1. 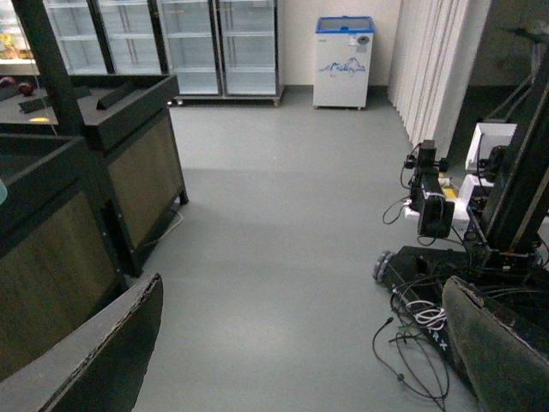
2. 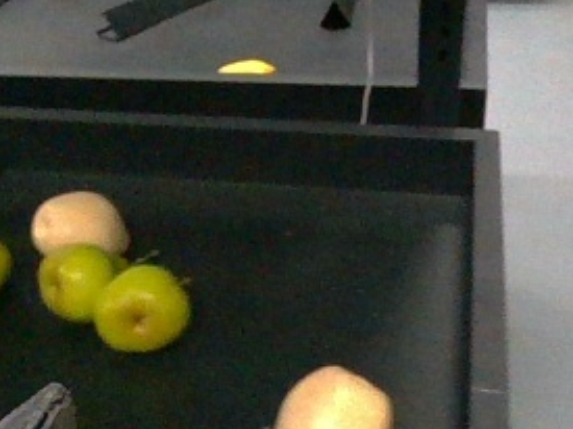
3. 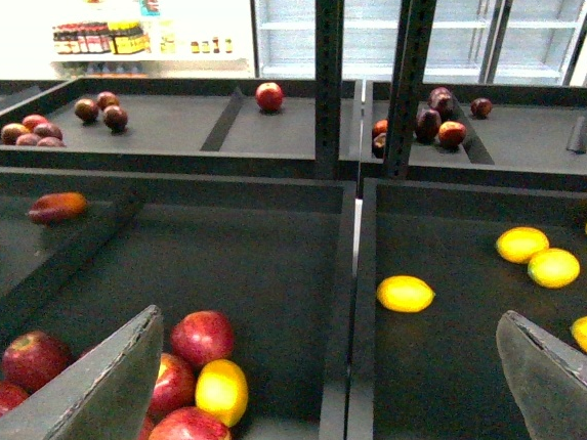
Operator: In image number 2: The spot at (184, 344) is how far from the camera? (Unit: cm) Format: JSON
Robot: {"value_cm": 72.0}
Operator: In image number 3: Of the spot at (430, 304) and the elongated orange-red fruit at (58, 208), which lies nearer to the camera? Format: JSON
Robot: {"value": "spot at (430, 304)"}
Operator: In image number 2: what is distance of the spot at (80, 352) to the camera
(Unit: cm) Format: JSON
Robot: {"value_cm": 72.7}
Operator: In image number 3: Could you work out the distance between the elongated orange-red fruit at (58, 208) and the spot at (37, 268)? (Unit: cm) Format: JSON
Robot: {"value_cm": 22.3}
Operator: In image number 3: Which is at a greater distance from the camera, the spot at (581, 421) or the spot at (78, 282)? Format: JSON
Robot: {"value": "spot at (78, 282)"}
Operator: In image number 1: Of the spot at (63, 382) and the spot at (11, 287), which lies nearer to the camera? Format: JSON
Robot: {"value": "spot at (63, 382)"}
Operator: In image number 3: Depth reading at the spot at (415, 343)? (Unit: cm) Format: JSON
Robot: {"value_cm": 59.0}
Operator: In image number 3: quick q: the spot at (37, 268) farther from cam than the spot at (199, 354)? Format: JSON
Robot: {"value": true}
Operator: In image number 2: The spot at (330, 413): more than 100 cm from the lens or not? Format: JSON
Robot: {"value": false}
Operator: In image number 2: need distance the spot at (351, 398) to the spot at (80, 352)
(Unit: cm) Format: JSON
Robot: {"value_cm": 27.5}
